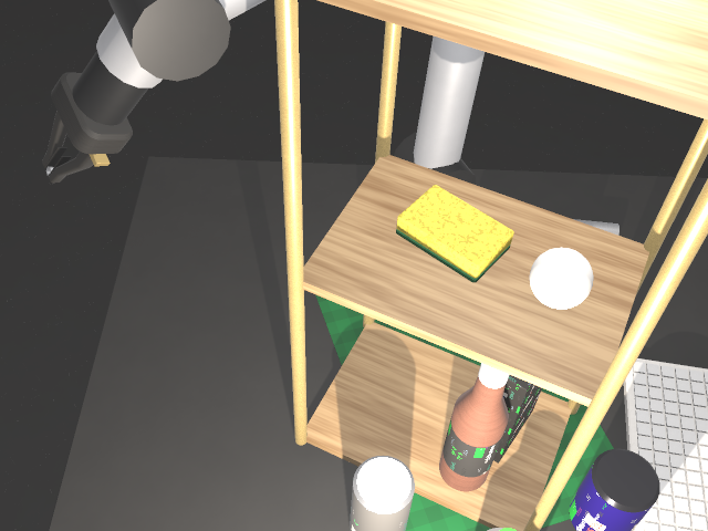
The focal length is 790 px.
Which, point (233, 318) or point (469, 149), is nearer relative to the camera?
point (233, 318)

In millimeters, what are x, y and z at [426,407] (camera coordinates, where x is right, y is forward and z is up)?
(94, 1027, -184)

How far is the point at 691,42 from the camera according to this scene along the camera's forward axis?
1.571 ft

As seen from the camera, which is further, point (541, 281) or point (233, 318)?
point (233, 318)

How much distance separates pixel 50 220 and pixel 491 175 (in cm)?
157.8

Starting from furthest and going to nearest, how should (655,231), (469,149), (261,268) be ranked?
(469,149), (261,268), (655,231)

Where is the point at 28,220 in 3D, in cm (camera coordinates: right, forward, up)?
(-98.6, 240.5, 13.6)

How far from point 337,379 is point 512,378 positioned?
0.275 m

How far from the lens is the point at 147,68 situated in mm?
689

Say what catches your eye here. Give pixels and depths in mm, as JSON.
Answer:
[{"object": "sponge", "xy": [455, 232], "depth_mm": 765}, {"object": "ball", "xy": [561, 278], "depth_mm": 701}, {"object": "can", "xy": [382, 495], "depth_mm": 834}]

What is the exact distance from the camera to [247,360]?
107.9 cm

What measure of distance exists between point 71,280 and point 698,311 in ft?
5.622

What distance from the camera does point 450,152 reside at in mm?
1089

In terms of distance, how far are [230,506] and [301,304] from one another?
0.317 m

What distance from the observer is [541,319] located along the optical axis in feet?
2.407

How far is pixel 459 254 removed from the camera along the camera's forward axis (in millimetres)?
748

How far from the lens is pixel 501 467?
0.978 metres

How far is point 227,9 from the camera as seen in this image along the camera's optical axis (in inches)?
27.87
